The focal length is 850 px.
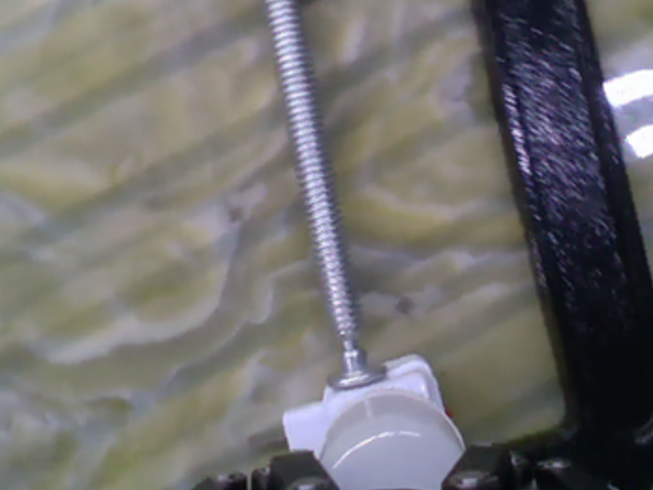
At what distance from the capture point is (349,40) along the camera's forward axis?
1.162 ft

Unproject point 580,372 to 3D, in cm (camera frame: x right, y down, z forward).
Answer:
(10.2, 5.2, 33.5)

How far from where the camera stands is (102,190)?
14.20 inches

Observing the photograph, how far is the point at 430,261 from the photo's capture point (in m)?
0.353

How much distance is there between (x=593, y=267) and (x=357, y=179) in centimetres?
10.4

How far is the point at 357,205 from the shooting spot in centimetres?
35.5

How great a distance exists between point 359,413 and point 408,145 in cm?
14.9

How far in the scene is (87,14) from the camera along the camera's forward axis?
14.20 inches

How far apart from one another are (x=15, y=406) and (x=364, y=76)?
19.7cm

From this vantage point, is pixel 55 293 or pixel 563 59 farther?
pixel 55 293

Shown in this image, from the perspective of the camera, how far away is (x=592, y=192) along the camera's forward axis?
0.335 metres

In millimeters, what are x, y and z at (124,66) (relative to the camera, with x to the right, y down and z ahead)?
(-83, -74, 360)

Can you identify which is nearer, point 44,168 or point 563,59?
point 563,59

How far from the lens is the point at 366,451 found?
0.699 ft

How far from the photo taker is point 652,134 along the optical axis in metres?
0.347

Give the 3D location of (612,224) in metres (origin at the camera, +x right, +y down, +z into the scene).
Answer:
(0.116, -0.008, 0.335)

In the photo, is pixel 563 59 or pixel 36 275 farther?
pixel 36 275

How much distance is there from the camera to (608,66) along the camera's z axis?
348 mm

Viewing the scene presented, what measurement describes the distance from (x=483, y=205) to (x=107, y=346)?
0.545ft

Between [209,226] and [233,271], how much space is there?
0.021 metres

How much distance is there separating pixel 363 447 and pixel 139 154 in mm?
191
